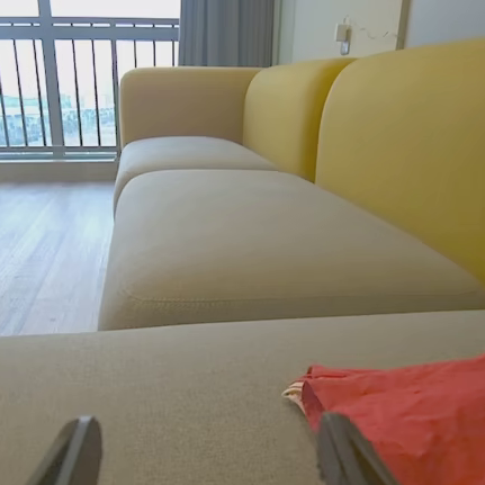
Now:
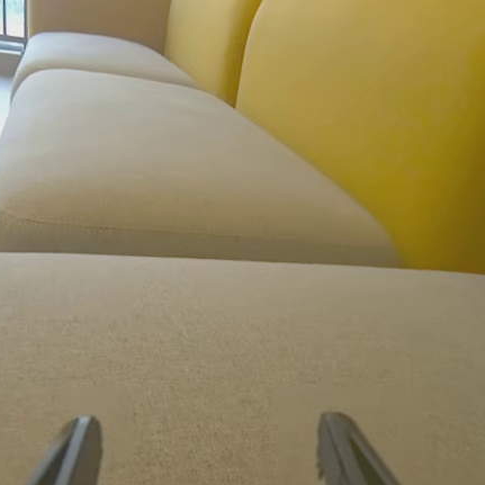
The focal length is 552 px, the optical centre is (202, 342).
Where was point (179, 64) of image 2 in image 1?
[259, 152]
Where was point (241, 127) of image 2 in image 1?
[325, 200]
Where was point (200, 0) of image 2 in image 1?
[273, 93]
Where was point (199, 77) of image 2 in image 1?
[279, 160]
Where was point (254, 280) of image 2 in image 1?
[357, 330]
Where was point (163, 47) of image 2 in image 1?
[242, 139]
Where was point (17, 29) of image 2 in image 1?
[110, 140]
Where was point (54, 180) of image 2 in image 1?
[169, 265]
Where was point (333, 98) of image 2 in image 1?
[409, 164]
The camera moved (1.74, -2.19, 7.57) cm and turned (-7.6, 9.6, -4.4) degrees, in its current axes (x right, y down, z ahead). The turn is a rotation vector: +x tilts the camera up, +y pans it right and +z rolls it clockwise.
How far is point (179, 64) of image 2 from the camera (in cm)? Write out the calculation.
Same point in image 1: (259, 152)
Lens distortion: small
Without the rotation = (259, 152) rotated by (7.6, -9.6, 4.4) degrees = (185, 69)
Disparity in x = 185 - 179 = 6 px, too small to triangulate
Depth ~ 209.0 cm
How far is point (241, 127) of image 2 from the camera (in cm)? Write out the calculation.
Same point in image 1: (325, 200)
Lens distortion: small
Without the rotation = (325, 200) rotated by (7.6, -9.6, 4.4) degrees = (247, 130)
Disparity in x = 247 - 241 = 6 px, too small to triangulate
Depth ~ 110.5 cm
